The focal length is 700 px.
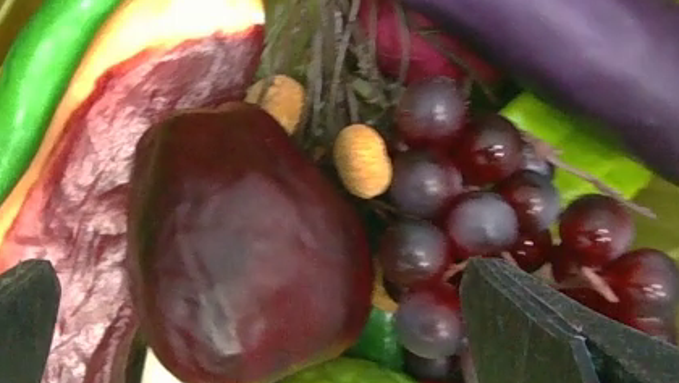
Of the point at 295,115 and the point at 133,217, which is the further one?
the point at 295,115

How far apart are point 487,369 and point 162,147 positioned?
0.110 m

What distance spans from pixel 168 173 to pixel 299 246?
4.1 centimetres

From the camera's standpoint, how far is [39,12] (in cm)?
20.7

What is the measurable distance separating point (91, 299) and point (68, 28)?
0.091 m

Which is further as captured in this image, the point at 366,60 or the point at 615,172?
the point at 615,172

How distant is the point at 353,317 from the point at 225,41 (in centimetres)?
10.1

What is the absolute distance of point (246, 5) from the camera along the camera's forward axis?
234mm

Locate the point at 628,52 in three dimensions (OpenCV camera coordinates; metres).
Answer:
(0.084, -0.041, 0.209)

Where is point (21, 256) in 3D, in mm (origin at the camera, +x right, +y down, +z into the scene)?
(-108, 22, 230)

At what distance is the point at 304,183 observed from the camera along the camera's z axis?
0.630ft

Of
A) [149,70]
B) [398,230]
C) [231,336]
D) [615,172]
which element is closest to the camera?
[231,336]

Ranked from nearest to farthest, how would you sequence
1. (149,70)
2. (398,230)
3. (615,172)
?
(398,230), (149,70), (615,172)

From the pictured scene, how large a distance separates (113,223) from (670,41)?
0.184m

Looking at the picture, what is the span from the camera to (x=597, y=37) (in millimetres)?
207

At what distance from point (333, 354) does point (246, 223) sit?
4.6 centimetres

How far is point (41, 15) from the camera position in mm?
207

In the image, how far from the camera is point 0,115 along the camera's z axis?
205 mm

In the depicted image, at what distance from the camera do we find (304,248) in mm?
186

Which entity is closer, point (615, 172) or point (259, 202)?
point (259, 202)

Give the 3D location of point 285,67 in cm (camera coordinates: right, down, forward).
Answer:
(-1.9, -4.3, 24.4)

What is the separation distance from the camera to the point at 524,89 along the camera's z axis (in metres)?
0.228

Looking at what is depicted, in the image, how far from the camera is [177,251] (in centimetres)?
18.0
